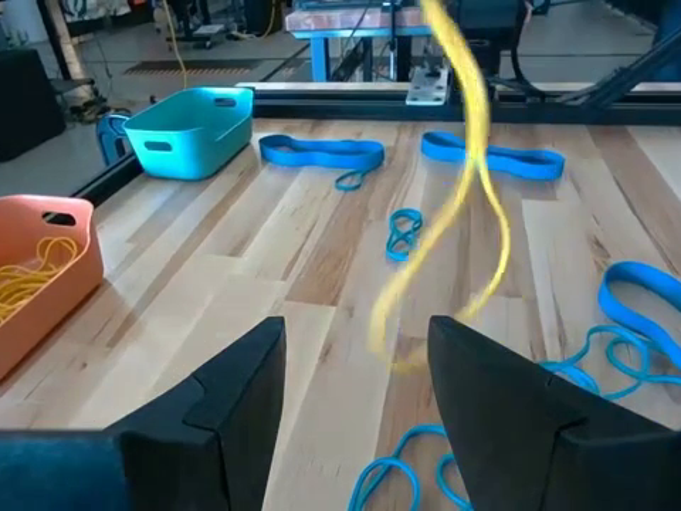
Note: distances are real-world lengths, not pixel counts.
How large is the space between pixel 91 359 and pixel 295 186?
25.6 cm

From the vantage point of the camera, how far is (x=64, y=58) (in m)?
3.795

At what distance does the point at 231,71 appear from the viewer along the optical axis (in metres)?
4.109

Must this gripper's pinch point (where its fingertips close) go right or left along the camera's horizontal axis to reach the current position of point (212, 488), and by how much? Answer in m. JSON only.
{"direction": "left", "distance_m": 0.021}

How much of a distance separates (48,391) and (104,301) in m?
0.082

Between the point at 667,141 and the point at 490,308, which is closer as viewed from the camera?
the point at 490,308

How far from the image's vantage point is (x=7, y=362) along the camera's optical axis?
26.9cm

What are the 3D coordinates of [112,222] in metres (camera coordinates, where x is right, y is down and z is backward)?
(-0.217, -0.032, -0.427)

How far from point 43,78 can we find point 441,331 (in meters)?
3.857

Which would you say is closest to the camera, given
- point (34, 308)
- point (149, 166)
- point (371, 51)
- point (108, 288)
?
point (34, 308)

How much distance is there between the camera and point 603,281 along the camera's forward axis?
1.012ft

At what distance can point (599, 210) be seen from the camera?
40.1 centimetres

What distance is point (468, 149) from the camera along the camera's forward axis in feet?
1.555

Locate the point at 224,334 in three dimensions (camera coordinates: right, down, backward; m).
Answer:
(-0.076, 0.052, -0.298)

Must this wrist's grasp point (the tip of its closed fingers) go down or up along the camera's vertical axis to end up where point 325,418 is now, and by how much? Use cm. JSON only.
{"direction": "down", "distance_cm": 6.6}

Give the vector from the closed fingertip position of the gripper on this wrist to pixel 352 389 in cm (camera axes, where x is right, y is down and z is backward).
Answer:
(0.1, 5.5, -14.8)

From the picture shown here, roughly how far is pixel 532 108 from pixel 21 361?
0.581 m

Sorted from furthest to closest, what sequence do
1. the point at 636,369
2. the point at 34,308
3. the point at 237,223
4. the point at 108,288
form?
the point at 237,223 > the point at 108,288 > the point at 34,308 > the point at 636,369

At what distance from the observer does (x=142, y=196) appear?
18.50 inches

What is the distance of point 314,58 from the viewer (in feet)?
5.277

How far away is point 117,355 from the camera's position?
0.936ft

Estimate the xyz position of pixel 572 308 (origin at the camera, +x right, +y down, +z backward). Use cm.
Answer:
(15.0, 3.5, -30.3)

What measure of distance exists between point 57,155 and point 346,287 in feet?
10.709

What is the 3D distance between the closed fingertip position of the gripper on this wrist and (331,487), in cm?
13.5

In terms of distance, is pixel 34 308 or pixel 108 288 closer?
pixel 34 308

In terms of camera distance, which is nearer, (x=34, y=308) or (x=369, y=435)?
(x=369, y=435)

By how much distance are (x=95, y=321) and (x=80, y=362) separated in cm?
4.0
